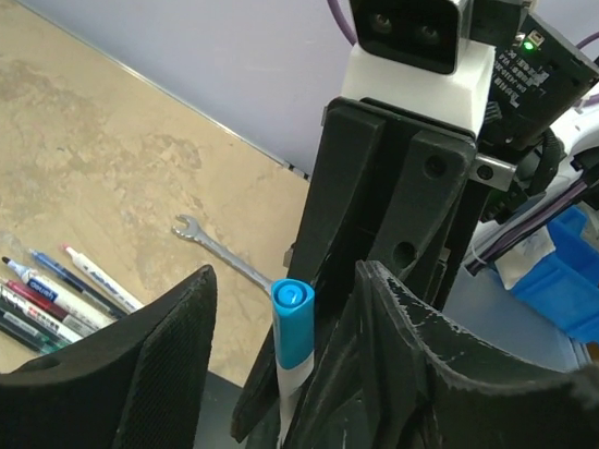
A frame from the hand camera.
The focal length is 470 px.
the light blue cap at (x=292, y=291) broader than 2.3 cm
Yes or no? Answer: no
What distance is there between the white pen at (x=87, y=266) and the light blue cap at (x=292, y=291)? Answer: 38.0 cm
What is the distance between the camera and the white pen at (x=87, y=266)? Answer: 44.2 cm
